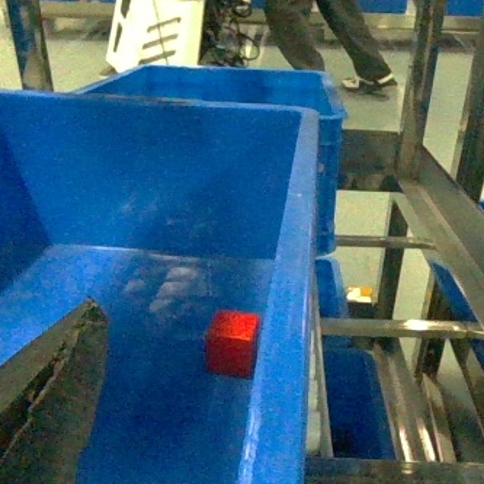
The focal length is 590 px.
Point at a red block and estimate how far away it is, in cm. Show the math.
Pixel: (233, 332)
Endpoints: (227, 374), (235, 312)
Size in pixels = sqrt((235 - 227)^2 + (374 - 312)^2) = 63 px
Real size: about 4.8 cm
Distance = focal length * real size / size in pixels = 590 * 4.8 / 63 = 45.0 cm
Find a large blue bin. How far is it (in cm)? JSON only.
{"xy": [259, 86], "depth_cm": 101.9}
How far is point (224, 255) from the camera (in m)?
0.634
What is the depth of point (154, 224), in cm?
63.0
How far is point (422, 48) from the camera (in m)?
0.958
